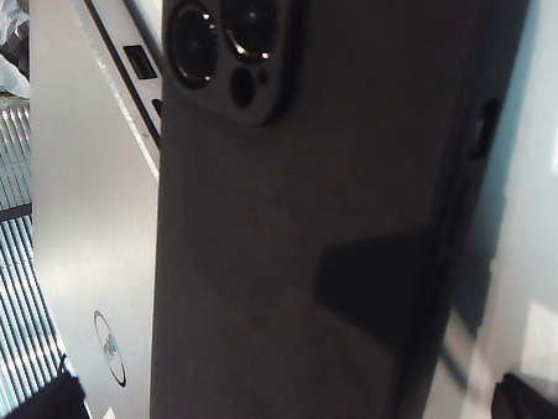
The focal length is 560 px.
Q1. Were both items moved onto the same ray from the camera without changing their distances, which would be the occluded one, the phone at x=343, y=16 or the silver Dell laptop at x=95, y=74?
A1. the silver Dell laptop

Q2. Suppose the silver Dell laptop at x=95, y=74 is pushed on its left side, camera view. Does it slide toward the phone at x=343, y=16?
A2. yes

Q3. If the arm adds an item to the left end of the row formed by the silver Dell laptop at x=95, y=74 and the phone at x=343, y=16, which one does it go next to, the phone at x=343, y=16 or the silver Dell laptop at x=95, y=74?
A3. the silver Dell laptop

